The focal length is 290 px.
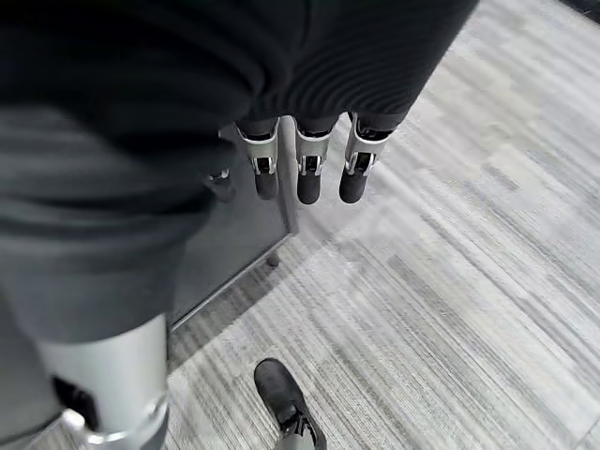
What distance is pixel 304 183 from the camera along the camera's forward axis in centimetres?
17.6

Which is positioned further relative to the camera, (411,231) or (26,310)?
(411,231)

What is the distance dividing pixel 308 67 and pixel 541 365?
2.305ft

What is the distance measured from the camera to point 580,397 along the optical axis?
51.0cm

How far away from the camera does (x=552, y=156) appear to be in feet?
2.206

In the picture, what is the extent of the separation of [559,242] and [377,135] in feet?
2.321

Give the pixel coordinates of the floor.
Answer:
(470,280)

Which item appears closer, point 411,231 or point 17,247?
point 17,247

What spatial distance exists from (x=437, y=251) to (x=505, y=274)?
0.134 m

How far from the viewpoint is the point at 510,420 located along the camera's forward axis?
1.667 ft

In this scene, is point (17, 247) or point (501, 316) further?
point (501, 316)

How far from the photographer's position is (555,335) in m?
0.546

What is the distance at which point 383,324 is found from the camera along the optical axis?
0.574 meters

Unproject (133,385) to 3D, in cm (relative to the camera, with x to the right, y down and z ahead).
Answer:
(-3.6, 3.5, 7.0)

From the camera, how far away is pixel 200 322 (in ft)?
1.968

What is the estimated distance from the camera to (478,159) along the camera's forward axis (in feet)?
2.231

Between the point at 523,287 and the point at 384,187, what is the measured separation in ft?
1.092

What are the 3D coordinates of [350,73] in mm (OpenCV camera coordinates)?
(15, -39, 70)
